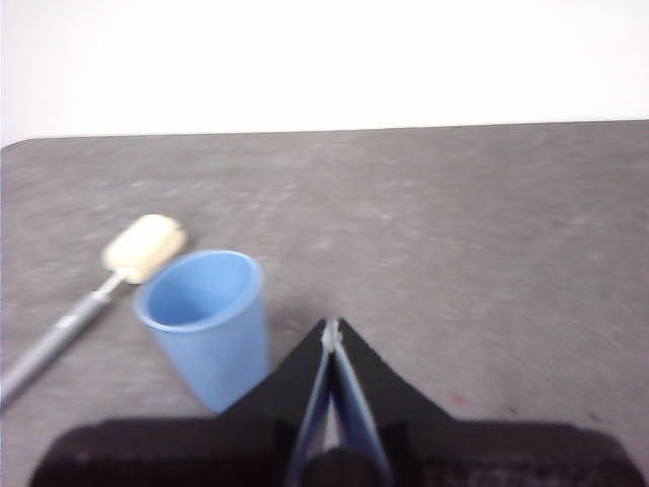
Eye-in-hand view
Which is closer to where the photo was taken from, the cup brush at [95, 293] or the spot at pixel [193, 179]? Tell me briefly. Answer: the cup brush at [95, 293]
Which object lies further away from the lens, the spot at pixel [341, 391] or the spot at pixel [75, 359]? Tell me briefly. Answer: I think the spot at pixel [75, 359].
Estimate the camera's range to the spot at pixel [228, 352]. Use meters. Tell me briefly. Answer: The depth is 0.310 m.
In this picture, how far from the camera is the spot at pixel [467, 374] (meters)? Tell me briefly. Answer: Estimated at 0.351 m.
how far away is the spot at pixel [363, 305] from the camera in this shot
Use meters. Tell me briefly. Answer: About 0.426 m.
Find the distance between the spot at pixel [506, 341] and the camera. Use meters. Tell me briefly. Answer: Depth: 0.372 m.
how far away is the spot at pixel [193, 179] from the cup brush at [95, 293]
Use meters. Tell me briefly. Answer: My estimate is 0.278 m.
